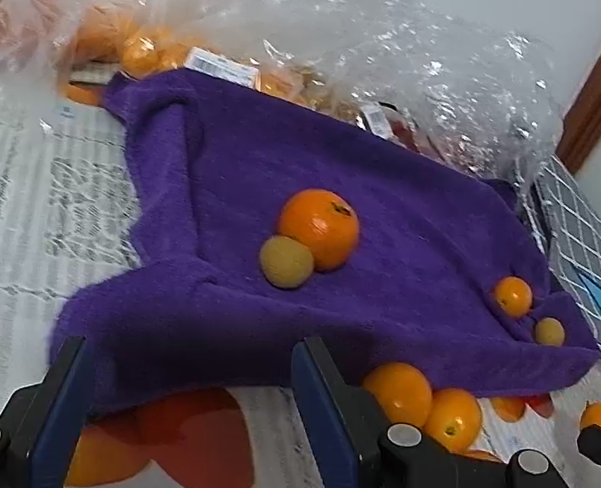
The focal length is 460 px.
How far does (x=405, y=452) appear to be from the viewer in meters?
0.077

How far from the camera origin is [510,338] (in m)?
0.304

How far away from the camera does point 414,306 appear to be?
0.887 feet

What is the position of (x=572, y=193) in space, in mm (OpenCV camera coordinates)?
(374, -61, 541)

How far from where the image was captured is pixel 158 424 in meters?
0.143

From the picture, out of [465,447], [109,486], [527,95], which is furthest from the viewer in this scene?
[527,95]

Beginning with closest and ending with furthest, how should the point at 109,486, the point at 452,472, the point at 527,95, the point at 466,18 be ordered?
the point at 452,472 < the point at 109,486 < the point at 527,95 < the point at 466,18

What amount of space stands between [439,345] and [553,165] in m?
0.467

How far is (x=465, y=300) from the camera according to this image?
0.308 meters

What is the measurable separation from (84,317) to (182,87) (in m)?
0.169

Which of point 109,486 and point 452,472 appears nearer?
point 452,472

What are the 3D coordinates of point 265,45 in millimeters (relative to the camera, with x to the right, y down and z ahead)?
(-25, -175, 380)

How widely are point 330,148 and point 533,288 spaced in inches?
8.22

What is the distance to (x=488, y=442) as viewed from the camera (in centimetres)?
22.4

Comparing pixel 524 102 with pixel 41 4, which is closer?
pixel 41 4

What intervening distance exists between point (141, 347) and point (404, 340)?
0.356 ft

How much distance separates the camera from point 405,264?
0.302m

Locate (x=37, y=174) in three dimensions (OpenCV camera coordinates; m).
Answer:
(-0.130, -0.035, 0.200)

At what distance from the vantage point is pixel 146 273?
14.5cm

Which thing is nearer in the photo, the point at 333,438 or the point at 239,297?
the point at 333,438

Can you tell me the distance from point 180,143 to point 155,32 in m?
0.175

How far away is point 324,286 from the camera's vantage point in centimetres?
24.1

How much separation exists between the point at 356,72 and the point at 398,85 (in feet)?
0.153
